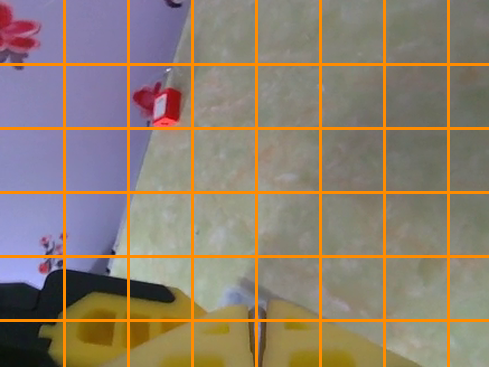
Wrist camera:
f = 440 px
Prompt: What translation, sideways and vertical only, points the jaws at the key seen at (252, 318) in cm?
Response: left: 0.1, then up: 0.9

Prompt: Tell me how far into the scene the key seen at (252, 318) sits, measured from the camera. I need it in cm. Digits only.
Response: 8.3

